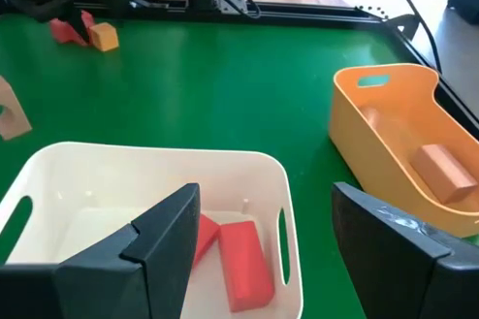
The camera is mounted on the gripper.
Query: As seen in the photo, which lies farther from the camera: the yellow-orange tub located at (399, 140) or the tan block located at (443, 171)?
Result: The yellow-orange tub is more distant.
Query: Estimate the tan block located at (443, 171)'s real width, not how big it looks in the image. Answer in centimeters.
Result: The tan block located at (443, 171): about 3.8 centimeters.
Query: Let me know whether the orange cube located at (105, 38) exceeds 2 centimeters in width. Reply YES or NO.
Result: YES
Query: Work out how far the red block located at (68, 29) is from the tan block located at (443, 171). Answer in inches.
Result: Around 21.5 inches.
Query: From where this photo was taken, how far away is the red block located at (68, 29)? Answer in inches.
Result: About 19.1 inches from the camera.
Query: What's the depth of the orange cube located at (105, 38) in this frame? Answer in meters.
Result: Roughly 0.479 meters.
